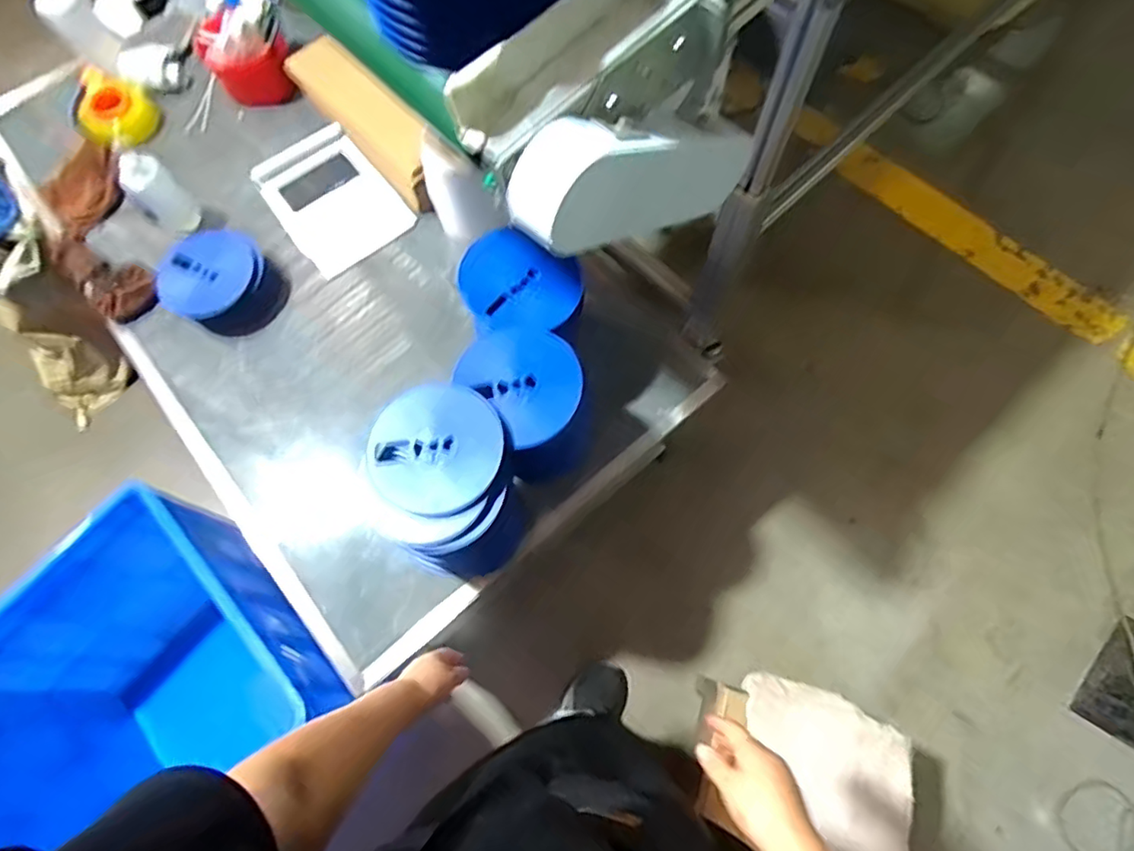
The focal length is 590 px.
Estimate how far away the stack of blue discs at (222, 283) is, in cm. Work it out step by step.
Edge pixels: (155, 282), (290, 283)
Real size ≈ 24.8 cm
Size in the image = sqrt((290 - 155)^2 + (283 - 282)^2) = 135 px
Depth = focal length * real size / size in the image = 590 * 24.8 / 135 = 108.4 cm
